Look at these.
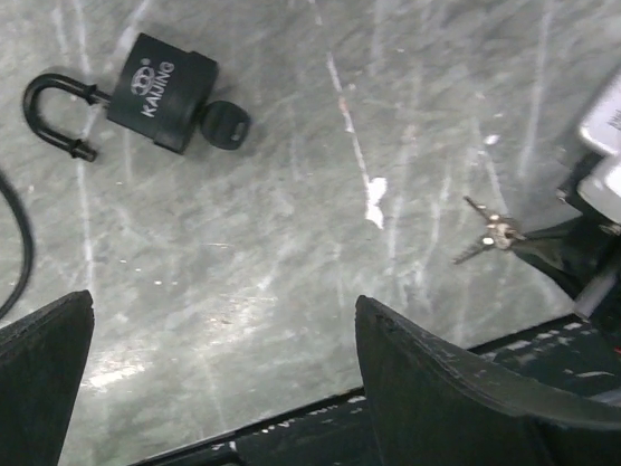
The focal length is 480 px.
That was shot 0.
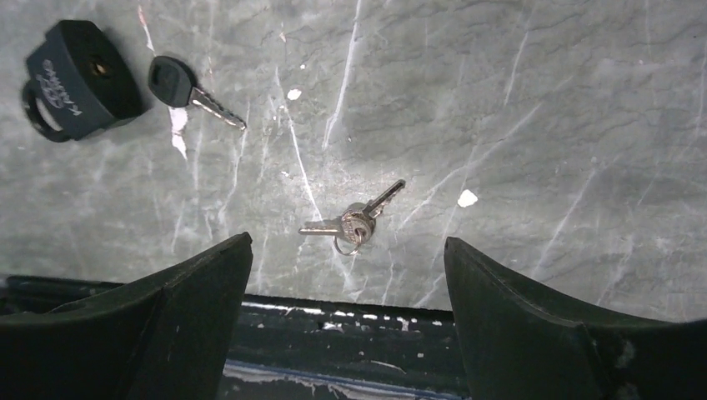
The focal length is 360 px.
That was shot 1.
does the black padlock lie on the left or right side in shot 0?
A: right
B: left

B

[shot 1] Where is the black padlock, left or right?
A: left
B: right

A

